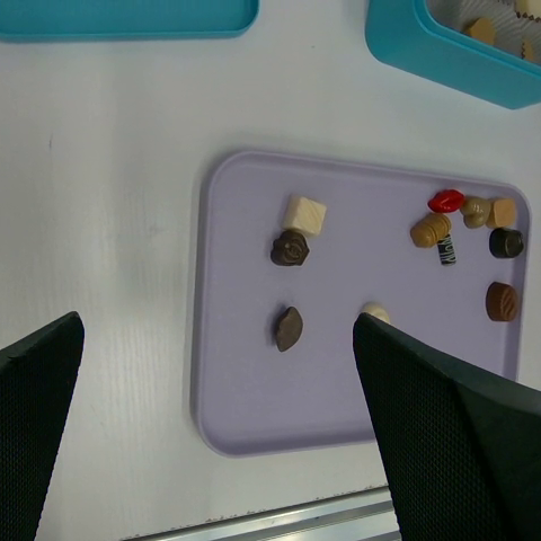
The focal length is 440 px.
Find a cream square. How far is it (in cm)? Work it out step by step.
Pixel: (306, 213)
Opposite edges: (287, 210), (323, 222)
Apparent size = sqrt((323 - 287)^2 + (222 - 210)^2) = 38 px
Real size ≈ 2.8 cm
Depth = focal length * real size / apparent size = 440 * 2.8 / 38 = 32.4 cm
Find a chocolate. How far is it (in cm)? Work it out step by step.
Pixel: (290, 250)
Opposite edges: (273, 248), (308, 248)
Apparent size = 308 - 273 = 35 px
Real size ≈ 2.5 cm
Depth = focal length * real size / apparent size = 440 * 2.5 / 35 = 31.4 cm
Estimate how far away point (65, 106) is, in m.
0.279
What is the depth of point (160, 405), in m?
0.310
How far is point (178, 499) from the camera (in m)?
0.319
